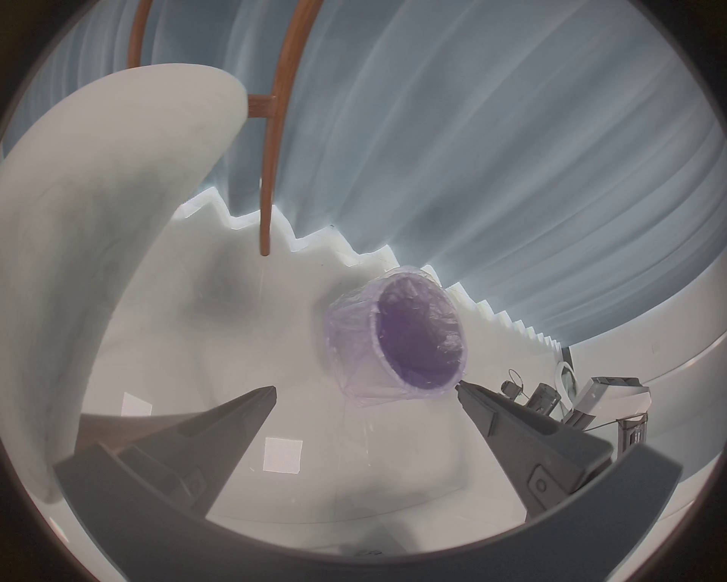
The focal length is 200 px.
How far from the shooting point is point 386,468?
424 mm

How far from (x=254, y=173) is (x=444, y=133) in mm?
462

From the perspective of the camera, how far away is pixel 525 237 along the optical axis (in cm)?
48.9

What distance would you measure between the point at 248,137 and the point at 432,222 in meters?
0.556

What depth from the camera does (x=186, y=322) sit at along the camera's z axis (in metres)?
0.395

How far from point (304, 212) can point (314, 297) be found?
9.71 inches

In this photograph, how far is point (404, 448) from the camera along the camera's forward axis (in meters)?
0.470

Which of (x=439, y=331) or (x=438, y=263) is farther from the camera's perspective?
(x=438, y=263)

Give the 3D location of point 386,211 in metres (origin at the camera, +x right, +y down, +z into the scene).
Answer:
(0.061, -0.215, 0.501)

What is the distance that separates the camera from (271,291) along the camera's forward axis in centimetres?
53.0

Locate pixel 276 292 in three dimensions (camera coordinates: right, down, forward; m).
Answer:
(-0.247, 0.000, 0.538)

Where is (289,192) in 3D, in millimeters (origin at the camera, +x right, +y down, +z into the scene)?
(-202, -277, 489)

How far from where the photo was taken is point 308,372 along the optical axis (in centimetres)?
47.6

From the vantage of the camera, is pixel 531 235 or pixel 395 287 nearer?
pixel 395 287

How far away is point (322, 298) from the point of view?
0.587 meters

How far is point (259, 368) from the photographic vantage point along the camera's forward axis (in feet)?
1.412

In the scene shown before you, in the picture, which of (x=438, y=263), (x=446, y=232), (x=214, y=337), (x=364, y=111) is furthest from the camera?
(x=438, y=263)

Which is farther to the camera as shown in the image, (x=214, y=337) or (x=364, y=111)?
(x=214, y=337)

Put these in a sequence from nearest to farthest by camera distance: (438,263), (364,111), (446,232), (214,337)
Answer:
(364,111) → (214,337) → (446,232) → (438,263)

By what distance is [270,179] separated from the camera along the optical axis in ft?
1.118

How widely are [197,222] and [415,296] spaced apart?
0.712m

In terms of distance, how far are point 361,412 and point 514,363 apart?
0.888 metres

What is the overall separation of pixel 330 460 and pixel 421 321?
414 mm
